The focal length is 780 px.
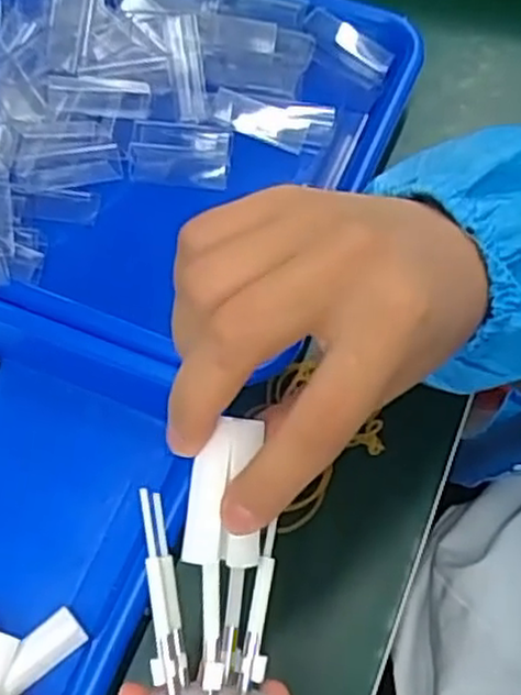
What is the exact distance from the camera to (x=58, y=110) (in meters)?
0.430

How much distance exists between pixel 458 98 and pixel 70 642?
0.368 meters

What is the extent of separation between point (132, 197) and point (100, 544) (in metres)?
0.195

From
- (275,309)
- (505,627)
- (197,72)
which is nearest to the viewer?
(275,309)

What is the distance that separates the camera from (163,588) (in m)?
0.245

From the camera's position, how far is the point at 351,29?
455 mm

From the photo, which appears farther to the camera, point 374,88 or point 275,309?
point 374,88

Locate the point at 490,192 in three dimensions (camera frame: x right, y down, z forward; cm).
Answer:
(7.9, -5.3, 28.0)

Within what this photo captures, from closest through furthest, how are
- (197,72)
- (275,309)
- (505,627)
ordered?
1. (275,309)
2. (505,627)
3. (197,72)

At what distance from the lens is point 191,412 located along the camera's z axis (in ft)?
0.722

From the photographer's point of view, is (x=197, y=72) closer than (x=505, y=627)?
No

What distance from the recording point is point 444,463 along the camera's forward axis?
368 mm

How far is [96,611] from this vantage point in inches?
12.94

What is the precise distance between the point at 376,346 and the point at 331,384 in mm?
16

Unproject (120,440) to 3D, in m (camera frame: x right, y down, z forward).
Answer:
(-0.068, 0.045, 0.368)

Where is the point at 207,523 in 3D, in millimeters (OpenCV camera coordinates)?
(-16, 54, 232)

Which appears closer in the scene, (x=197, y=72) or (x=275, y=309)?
(x=275, y=309)

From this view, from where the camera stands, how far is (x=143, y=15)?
451 mm

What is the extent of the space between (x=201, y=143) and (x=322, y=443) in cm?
27.2

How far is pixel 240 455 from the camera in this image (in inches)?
9.17

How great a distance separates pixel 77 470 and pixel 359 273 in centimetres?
20.2

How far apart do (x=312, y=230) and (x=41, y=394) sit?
201 mm

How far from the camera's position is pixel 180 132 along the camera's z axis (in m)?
0.442
